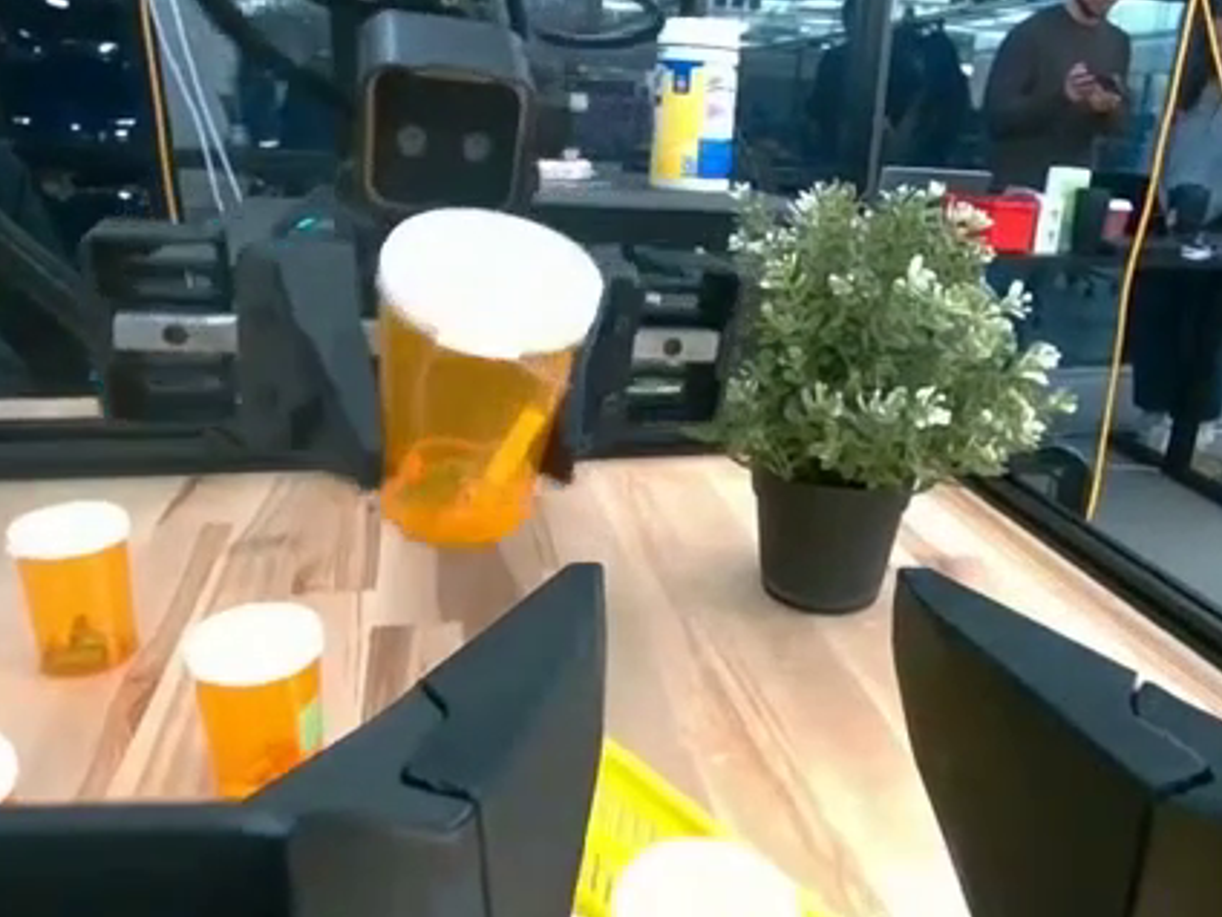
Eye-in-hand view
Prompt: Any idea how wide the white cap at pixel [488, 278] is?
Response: 4.3 cm

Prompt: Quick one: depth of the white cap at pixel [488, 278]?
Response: 18.7 cm

